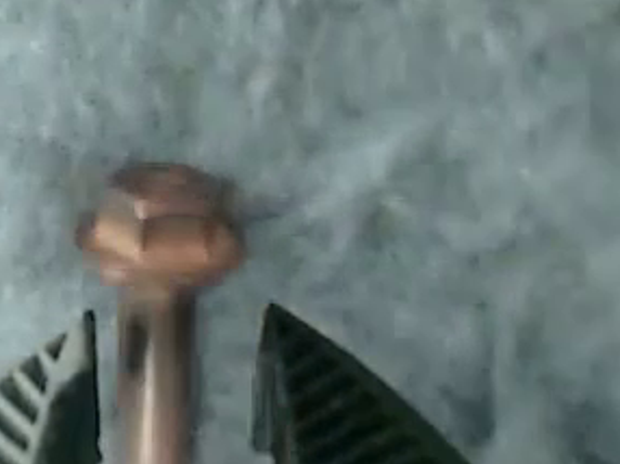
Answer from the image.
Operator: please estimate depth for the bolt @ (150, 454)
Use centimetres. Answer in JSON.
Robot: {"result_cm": 12.0}
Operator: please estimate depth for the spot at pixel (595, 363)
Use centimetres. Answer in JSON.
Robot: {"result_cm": 13.6}
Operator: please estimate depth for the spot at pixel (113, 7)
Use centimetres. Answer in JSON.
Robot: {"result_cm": 11.5}
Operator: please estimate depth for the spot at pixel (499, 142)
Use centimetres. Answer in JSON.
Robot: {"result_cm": 12.5}
